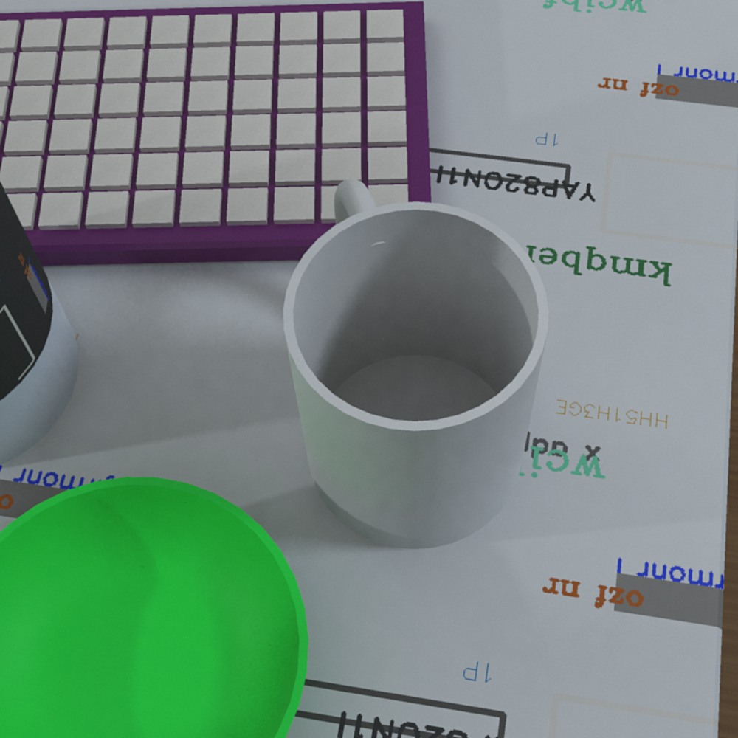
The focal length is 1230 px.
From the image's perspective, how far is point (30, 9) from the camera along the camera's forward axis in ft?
1.883

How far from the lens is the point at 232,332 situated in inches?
19.26

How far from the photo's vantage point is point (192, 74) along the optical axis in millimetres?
530

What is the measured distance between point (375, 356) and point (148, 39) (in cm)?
18.7

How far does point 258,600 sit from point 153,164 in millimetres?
192

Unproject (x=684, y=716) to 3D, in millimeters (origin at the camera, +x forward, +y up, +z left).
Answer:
(414, -117, -106)

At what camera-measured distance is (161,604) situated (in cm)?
43.4

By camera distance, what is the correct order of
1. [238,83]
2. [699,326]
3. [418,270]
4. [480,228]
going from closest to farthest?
[480,228], [418,270], [699,326], [238,83]

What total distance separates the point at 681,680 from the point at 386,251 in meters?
0.177

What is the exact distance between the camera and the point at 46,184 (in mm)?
505

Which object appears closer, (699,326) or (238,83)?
(699,326)

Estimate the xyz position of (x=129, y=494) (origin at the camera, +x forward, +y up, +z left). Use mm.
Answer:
(430, -44, 84)

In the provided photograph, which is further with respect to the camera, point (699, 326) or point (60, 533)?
point (699, 326)

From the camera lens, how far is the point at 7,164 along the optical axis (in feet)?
1.675

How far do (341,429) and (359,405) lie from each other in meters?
0.096

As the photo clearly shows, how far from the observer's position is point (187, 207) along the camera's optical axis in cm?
49.8

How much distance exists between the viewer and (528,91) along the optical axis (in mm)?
542

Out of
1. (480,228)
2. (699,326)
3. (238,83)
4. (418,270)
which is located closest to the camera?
(480,228)

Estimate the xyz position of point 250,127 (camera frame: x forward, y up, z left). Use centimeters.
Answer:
(51.6, 10.1, 5.0)

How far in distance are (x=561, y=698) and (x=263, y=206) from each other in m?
0.222

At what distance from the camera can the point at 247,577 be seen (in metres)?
0.426

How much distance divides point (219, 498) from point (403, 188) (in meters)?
0.154

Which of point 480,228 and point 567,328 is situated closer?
point 480,228
